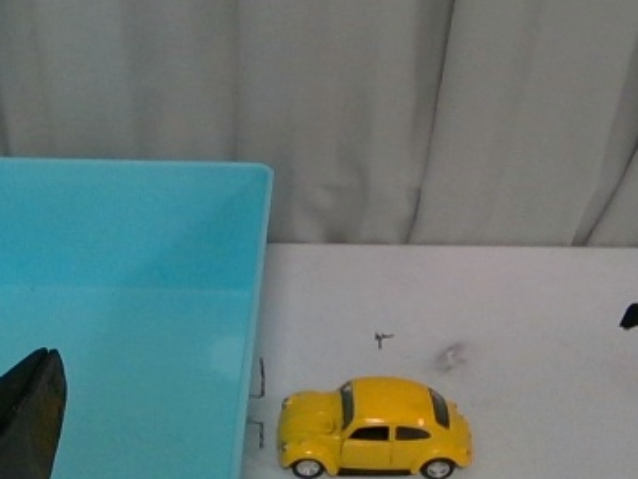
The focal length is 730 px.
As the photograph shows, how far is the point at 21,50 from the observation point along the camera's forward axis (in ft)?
1.529

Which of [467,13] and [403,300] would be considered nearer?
[467,13]

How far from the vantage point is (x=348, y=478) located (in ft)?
1.315

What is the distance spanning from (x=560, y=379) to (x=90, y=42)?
0.367 metres

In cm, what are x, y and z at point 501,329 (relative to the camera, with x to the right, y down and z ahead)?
(12.4, 6.1, 50.7)

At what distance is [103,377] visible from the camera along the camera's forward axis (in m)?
0.446

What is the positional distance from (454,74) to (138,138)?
0.723 feet

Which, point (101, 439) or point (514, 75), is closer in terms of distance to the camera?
point (101, 439)

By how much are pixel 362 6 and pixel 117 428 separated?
0.291 meters

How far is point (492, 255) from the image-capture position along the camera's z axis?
581 millimetres

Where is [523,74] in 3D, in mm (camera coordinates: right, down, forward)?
(133, -108, 477)

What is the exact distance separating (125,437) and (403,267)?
0.812ft

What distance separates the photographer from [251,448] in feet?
1.358

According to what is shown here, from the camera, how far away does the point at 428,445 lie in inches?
15.23

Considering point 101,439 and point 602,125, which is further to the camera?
point 602,125

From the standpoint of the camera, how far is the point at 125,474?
1.271ft

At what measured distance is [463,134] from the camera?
50.9cm

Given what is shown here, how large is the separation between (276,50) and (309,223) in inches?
6.01

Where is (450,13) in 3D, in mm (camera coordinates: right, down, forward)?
(85, -146, 468)

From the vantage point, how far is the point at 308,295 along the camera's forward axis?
0.529 metres

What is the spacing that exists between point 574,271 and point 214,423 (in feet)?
1.003
